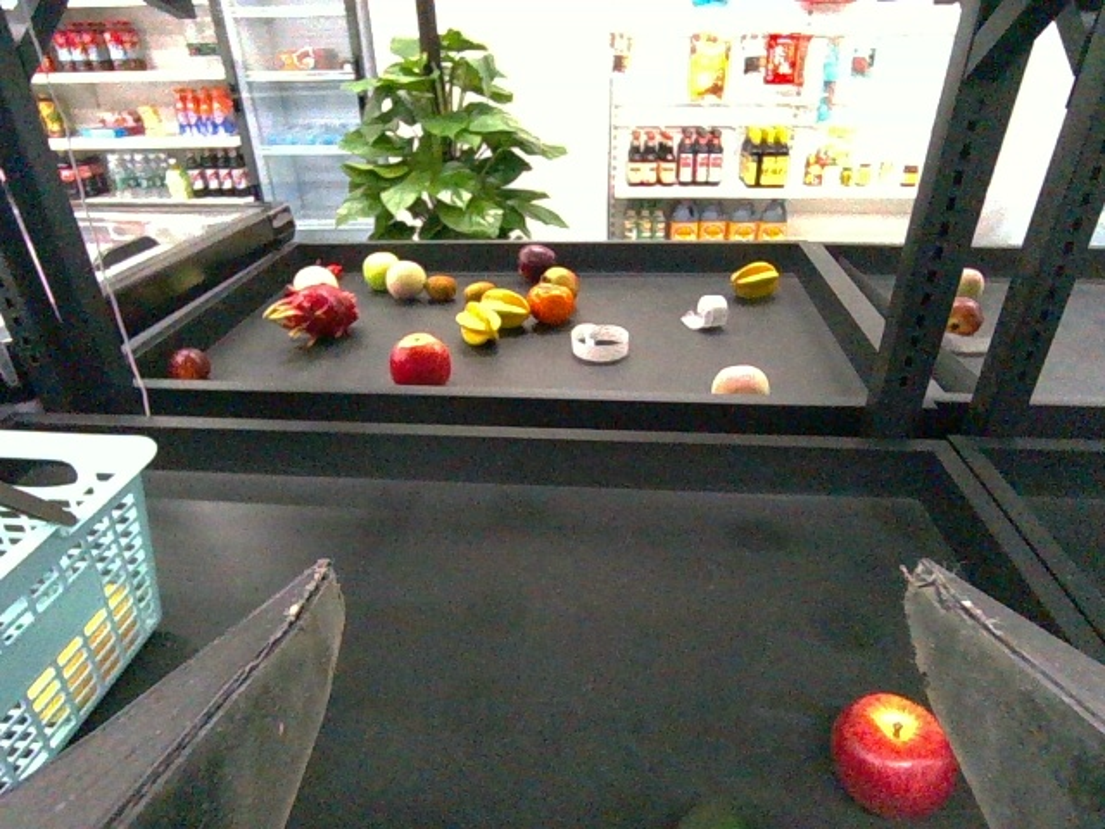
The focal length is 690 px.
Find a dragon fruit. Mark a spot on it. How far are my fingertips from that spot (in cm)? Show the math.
Where the fingertips would meet: at (607, 577), depth: about 10.0 cm
Dragon fruit: at (316, 311), depth: about 118.8 cm
Ahead = object depth - fingertip depth = 118.8 - 10.0 = 108.8 cm
Right of the fingertips: about -41.7 cm
Down from the fingertips: about -21.4 cm
Straight-line distance = sqrt(ahead^2 + right^2 + down^2) = sqrt(108.8^2 + (-41.7)^2 + (-21.4)^2) = 118.5 cm
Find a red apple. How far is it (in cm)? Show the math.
Pixel: (420, 358)
Edges: (391, 358), (449, 358)
Apparent span = 449 - 391 = 58 px
Actual span: about 8.9 cm
Distance = focal length * actual span / apparent span = 690 * 8.9 / 58 = 105.9 cm
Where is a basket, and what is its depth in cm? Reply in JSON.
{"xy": [78, 586], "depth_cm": 51.8}
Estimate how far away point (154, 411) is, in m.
0.938
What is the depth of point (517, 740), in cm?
55.1
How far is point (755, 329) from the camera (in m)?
1.222
